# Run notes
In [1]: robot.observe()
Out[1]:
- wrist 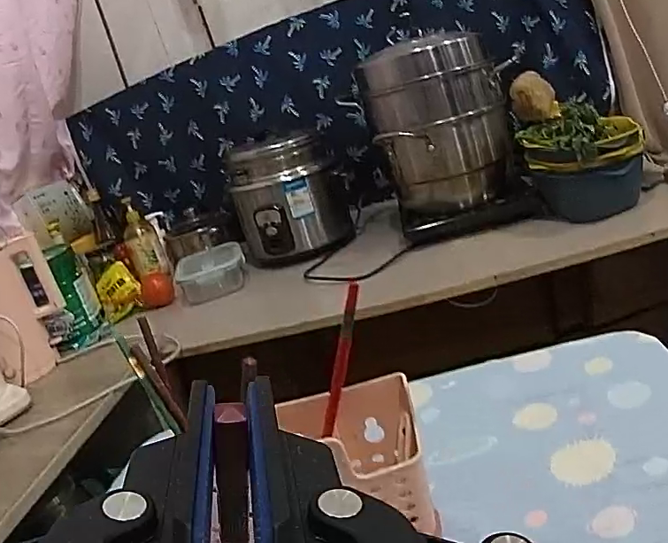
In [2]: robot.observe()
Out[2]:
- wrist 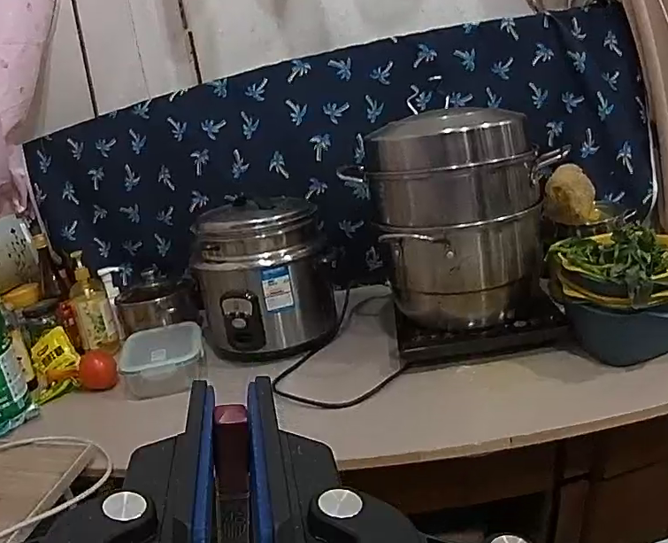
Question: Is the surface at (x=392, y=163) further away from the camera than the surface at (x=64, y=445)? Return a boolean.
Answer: True

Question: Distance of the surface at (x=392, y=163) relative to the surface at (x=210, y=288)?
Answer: 38.4 centimeters.

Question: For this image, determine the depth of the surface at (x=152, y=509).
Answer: 7.3 centimeters.

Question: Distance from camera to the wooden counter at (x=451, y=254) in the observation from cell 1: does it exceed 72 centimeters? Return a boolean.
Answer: True

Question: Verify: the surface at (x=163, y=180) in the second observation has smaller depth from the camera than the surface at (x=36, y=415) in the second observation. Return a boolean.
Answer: False

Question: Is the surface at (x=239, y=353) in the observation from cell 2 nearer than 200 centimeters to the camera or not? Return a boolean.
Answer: True

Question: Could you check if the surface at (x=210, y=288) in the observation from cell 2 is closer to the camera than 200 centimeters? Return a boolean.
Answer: True

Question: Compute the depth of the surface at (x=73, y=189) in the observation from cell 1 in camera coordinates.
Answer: 141.2 centimeters.

